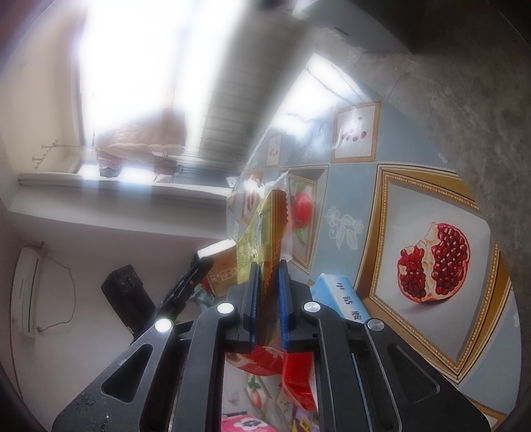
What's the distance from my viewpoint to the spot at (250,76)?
about 1.79 m
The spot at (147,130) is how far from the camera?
about 1.58 m
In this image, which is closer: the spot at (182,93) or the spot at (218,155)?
the spot at (182,93)
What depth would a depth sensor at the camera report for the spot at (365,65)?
about 0.70 m
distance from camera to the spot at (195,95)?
about 1.82 m
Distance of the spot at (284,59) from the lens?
about 1.66 m
